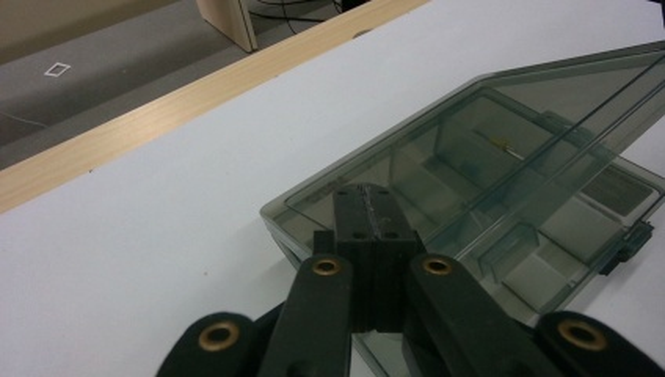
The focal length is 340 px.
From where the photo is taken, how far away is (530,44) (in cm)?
35.5

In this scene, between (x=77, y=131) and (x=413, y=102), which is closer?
(x=413, y=102)

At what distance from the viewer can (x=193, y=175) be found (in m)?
0.291

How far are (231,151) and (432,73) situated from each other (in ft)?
0.693

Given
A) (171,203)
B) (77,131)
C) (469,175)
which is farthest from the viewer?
(77,131)

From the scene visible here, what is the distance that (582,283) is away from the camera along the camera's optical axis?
161mm

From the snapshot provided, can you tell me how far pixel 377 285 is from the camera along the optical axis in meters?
0.080

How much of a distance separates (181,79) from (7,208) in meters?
1.410

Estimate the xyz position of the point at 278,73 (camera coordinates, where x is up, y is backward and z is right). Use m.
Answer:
(0.139, -0.409, -0.065)

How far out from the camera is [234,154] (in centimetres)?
30.0

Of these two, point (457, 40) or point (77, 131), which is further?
point (77, 131)

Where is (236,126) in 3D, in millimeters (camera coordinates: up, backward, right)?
(59, -323, -91)

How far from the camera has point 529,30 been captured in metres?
0.372

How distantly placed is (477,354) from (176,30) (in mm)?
2222

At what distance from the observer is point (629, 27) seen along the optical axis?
358mm

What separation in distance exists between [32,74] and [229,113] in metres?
2.059

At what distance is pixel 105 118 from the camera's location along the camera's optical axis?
143.7cm
